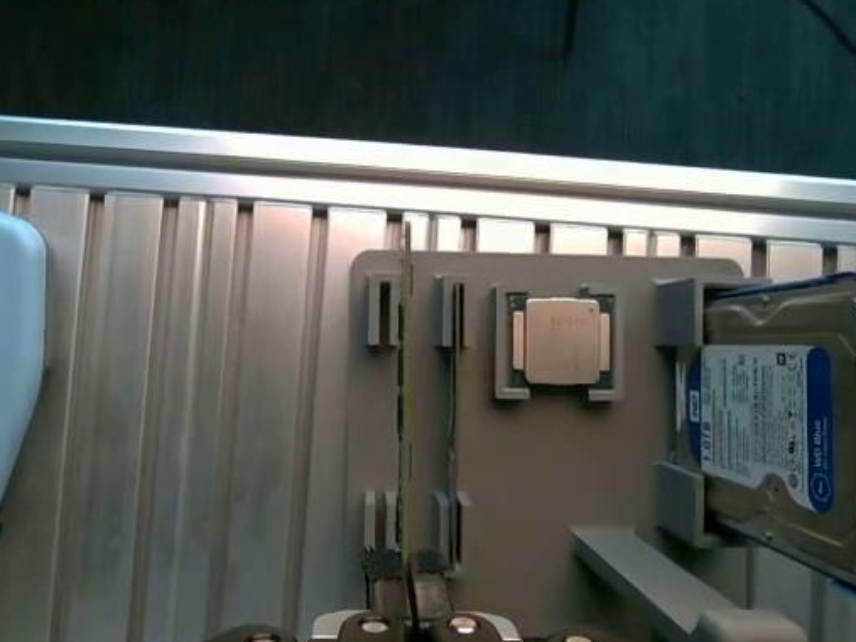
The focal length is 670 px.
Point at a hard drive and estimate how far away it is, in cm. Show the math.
Location: (780, 440)
Endpoints: (796, 286), (796, 558)
Span in the image = 558 - 286 = 272 px
Physical span ≈ 10.2 cm
Distance from the camera = focal length × physical span / span in the image = 670 × 10.2 / 272 = 25.1 cm
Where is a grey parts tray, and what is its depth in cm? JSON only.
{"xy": [527, 490], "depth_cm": 34.0}
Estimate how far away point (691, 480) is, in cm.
31.0
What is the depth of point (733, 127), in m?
1.244
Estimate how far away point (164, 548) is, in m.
0.342
